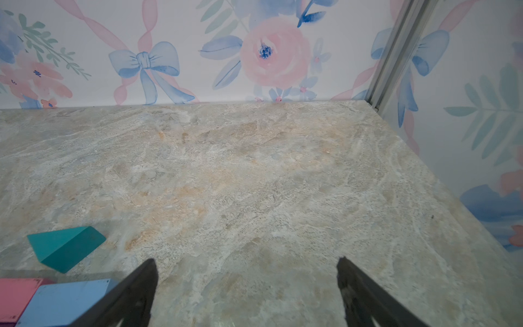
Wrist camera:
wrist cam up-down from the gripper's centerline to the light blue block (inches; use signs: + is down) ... 3
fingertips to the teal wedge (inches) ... 8
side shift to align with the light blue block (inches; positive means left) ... 6
